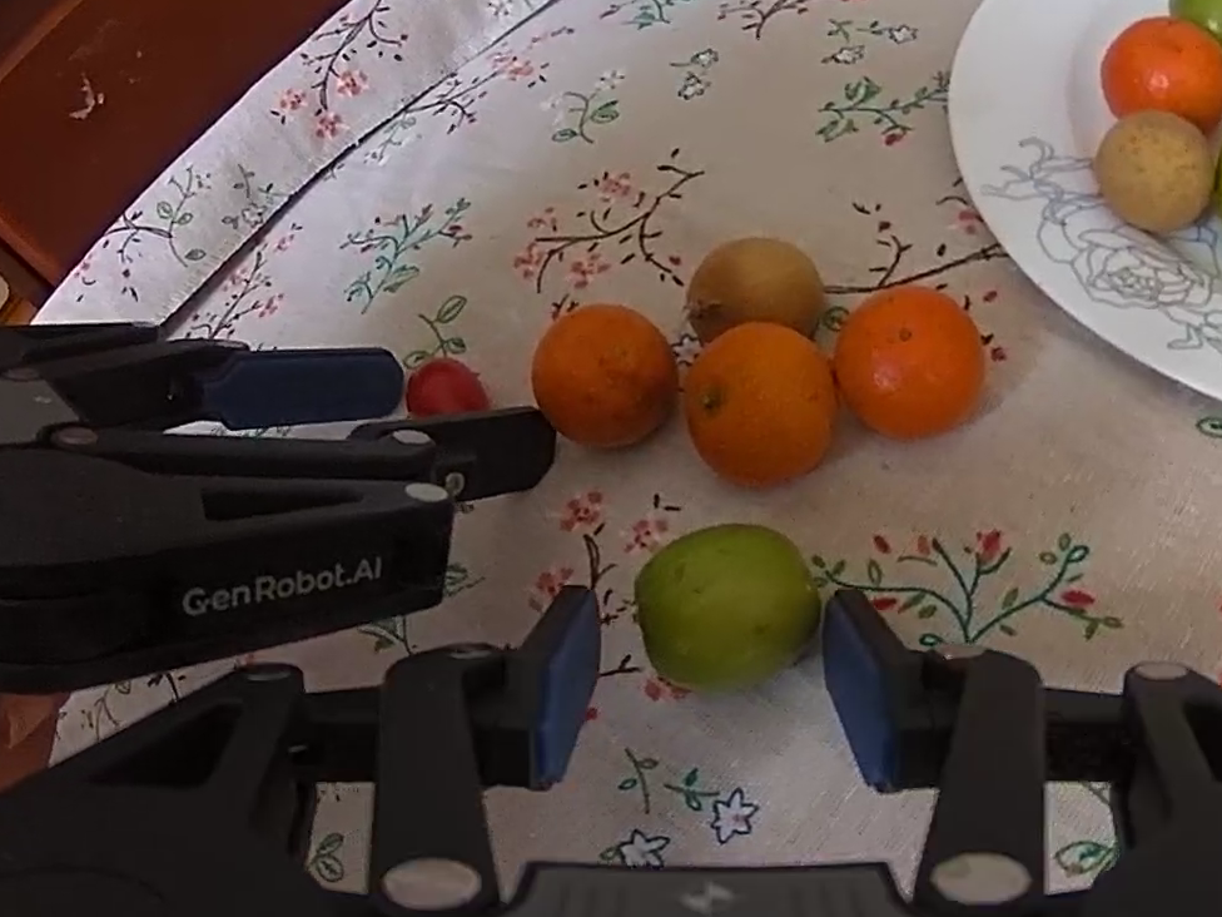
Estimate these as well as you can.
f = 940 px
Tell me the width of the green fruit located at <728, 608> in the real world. roughly 1.2 inches
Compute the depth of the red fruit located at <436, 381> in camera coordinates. roughly 8.9 inches
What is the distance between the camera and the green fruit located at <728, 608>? roughly 6.2 inches
